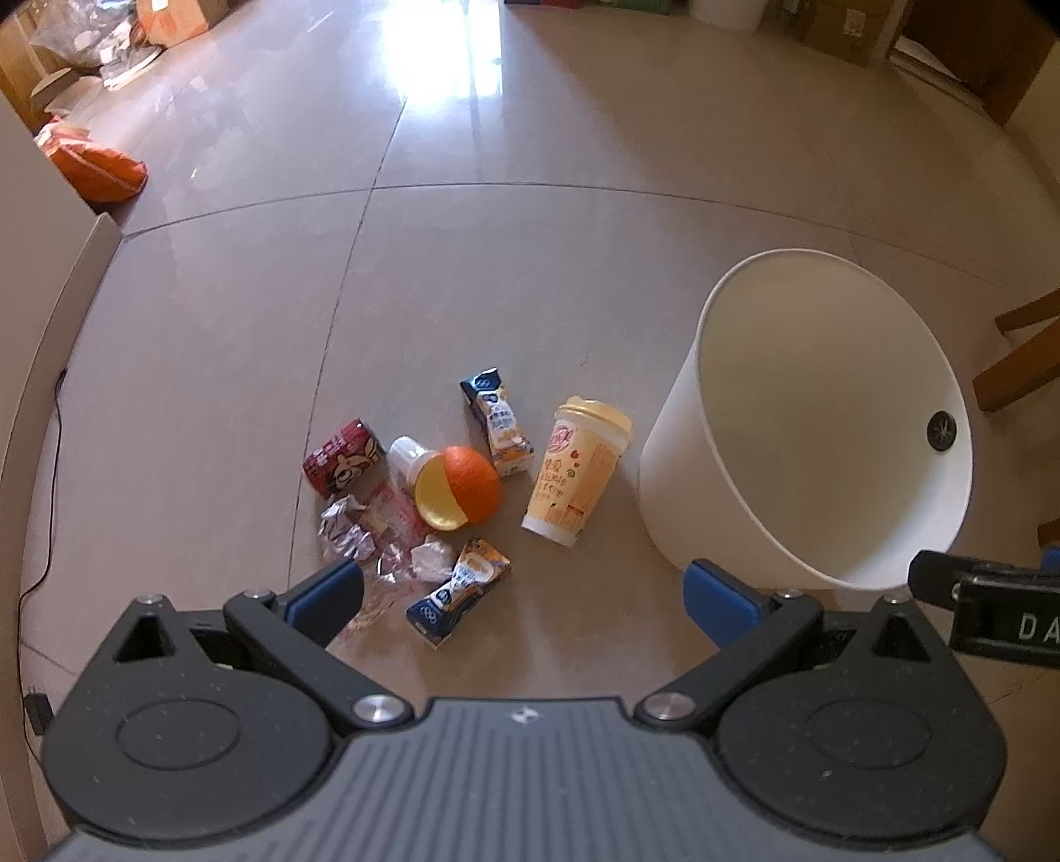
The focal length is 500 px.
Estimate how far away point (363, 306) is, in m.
0.589
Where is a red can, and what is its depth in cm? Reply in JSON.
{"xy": [343, 457], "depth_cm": 50.1}
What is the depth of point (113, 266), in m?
0.637
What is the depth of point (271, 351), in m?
0.574
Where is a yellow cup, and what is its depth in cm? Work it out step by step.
Position in the image: (575, 473)
Endpoints: (557, 543), (600, 401)
Apparent size = √((600 − 557)² + (543 − 401)²) = 148 px
Real size ≈ 14.0 cm
Depth = focal length × real size / apparent size = 500 × 14.0 / 148 = 47.3 cm
